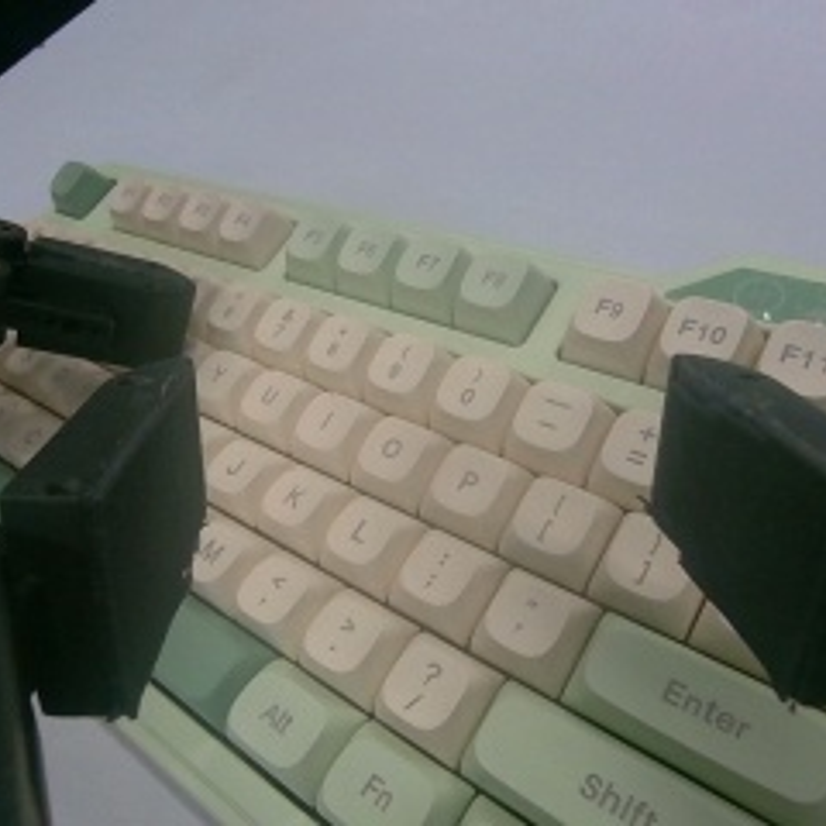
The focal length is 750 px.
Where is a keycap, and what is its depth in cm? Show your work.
Location: (686, 707)
Endpoints: (694, 774), (742, 674)
Size in pixels = √((742 − 694)² + (774 − 674)²) = 111 px
Actual size ≈ 1.7 cm
Distance = focal length × actual size ÷ size in pixels = 750 × 1.7 ÷ 111 = 11.5 cm
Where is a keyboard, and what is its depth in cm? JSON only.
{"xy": [452, 659], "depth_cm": 13.1}
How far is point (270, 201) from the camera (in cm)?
22.3
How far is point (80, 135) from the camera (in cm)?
38.3
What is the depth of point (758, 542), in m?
0.080
